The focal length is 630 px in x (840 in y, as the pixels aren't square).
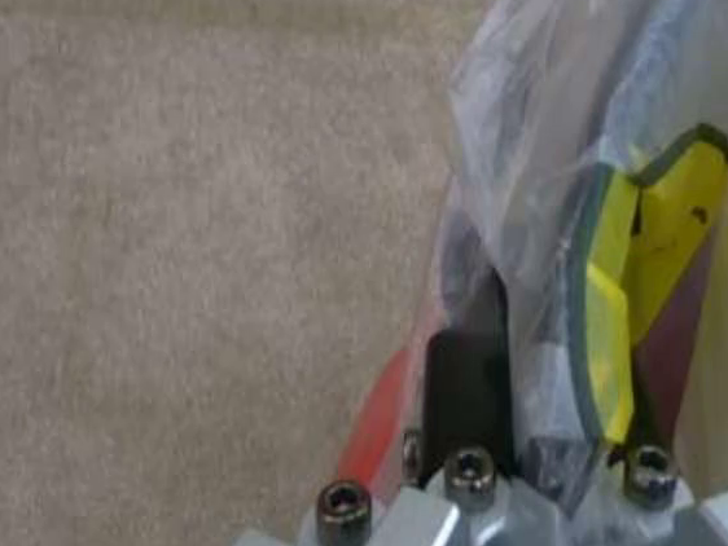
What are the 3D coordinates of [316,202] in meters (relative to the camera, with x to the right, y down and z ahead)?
(-0.038, -0.045, 0.559)

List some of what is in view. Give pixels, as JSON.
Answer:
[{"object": "red wall", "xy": [375, 437]}]

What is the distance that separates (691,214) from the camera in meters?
0.13

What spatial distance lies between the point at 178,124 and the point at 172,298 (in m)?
0.13

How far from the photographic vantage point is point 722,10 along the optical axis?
4.77 inches

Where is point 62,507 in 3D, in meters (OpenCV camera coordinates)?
(-0.185, 0.111, 0.421)

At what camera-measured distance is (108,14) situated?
0.62 meters

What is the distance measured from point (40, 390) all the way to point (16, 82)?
0.22m

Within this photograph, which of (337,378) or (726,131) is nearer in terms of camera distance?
(726,131)

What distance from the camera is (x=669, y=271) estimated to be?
0.431 feet

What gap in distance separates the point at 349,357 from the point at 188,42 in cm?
28.2

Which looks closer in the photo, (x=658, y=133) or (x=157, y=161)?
(x=658, y=133)

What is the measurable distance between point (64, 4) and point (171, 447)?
1.137 ft

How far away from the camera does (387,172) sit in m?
0.59

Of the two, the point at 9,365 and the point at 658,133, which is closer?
the point at 658,133

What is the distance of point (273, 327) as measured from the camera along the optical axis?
1.636 feet

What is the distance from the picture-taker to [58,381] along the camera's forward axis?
45.7cm

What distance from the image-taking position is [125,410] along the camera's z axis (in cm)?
45.4
